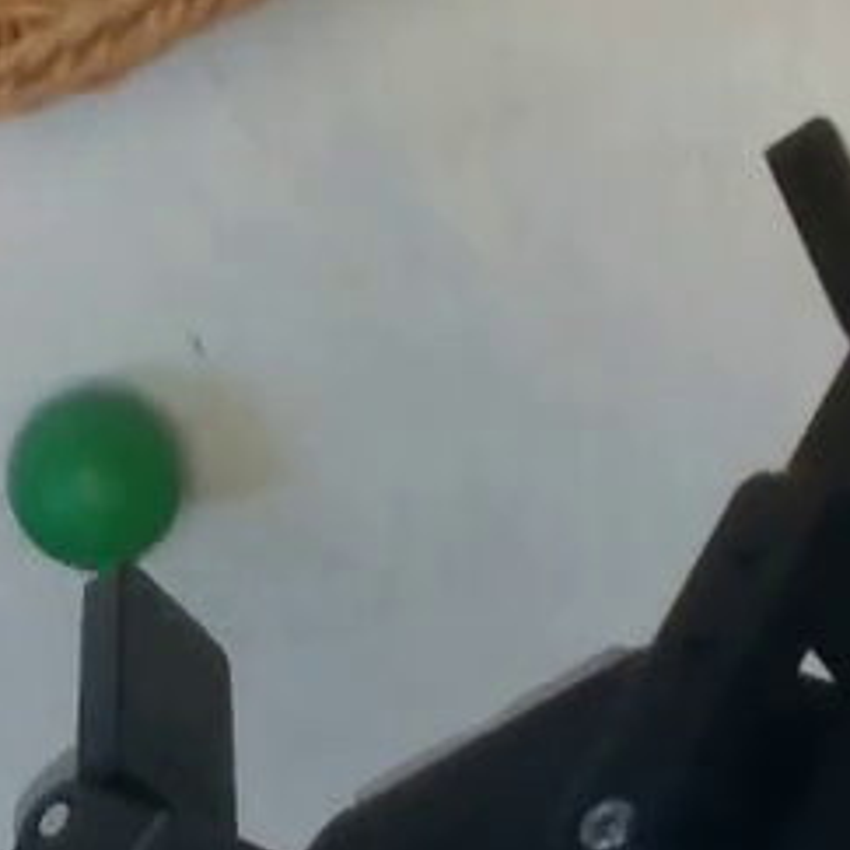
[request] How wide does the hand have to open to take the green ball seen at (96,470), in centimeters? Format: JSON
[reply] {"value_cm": 4.6}
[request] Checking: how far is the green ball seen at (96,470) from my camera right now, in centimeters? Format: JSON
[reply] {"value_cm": 49.7}
